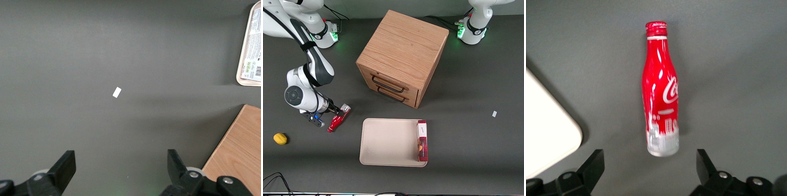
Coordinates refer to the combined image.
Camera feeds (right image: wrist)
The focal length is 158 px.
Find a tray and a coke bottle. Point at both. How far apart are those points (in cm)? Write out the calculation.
Tray: pixel (547, 130), depth ≈ 25.9 cm
Coke bottle: pixel (660, 89), depth ≈ 19.2 cm
Difference across the image ≈ 19.9 cm
Depth difference = 25.9 − 19.2 = 6.7 cm
Straight-line distance = √(difference across the image² + depth difference²) = √(19.9² + 6.7²) = 21.0 cm
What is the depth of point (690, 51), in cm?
23.7
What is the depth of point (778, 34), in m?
0.234
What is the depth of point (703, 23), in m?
0.227
